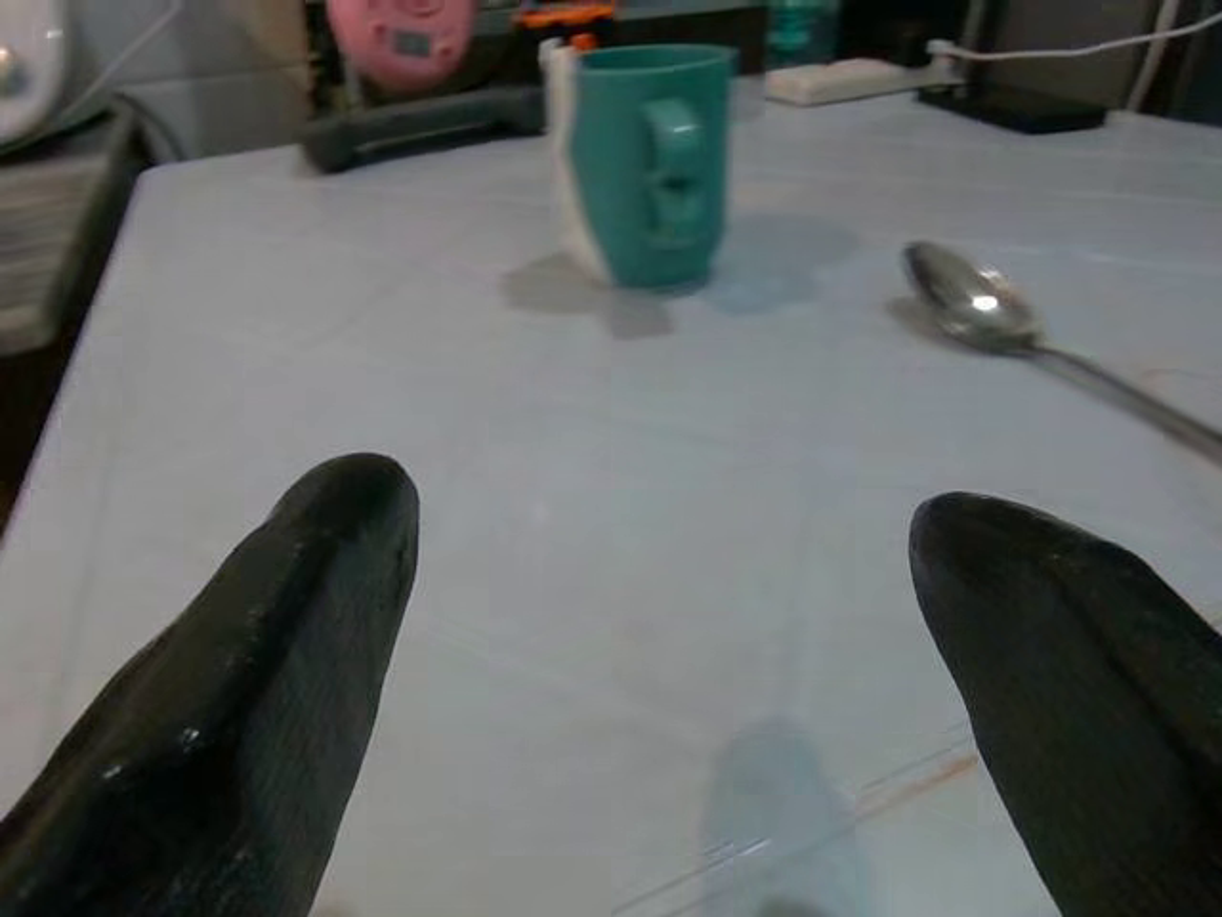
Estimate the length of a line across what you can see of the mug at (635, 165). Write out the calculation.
Actual span ~ 7.1 cm
Edge pixels: (557, 164), (727, 168)
Span in the image = sqrt((727 - 557)**2 + (168 - 164)**2) = 170 px
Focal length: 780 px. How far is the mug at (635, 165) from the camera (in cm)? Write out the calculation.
Distance from the camera = focal length * actual span / span in the image = 780 * 7.1 / 170 = 32.6 cm
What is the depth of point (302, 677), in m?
0.07
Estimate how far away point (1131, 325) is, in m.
0.30
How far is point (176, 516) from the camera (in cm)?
23.5
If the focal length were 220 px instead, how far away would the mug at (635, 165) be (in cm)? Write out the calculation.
Distance from the camera = focal length * actual span / span in the image = 220 * 7.1 / 170 = 9.2 cm
